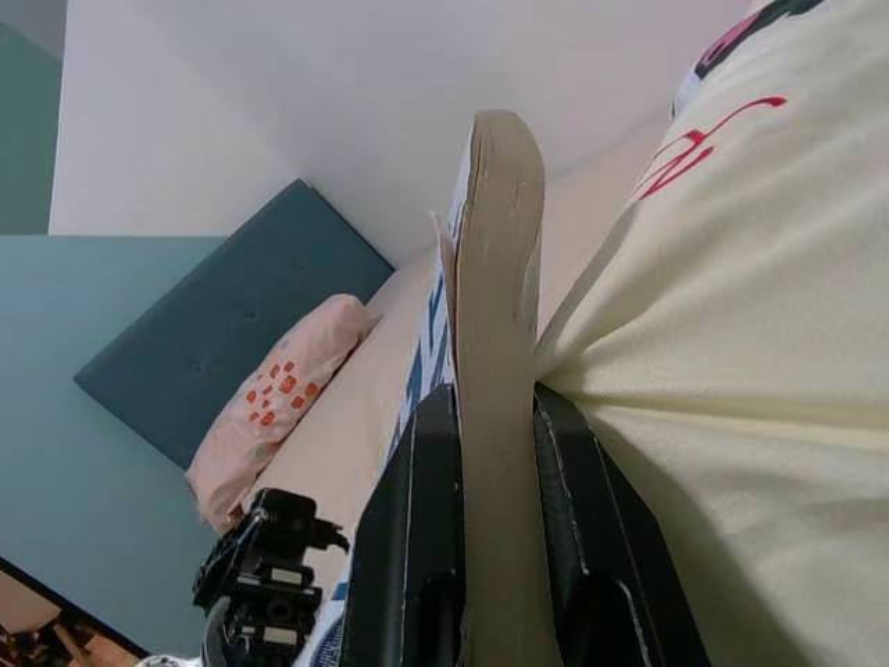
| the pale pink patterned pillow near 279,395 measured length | 54.1 cm |
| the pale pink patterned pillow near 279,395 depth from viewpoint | 116.9 cm |
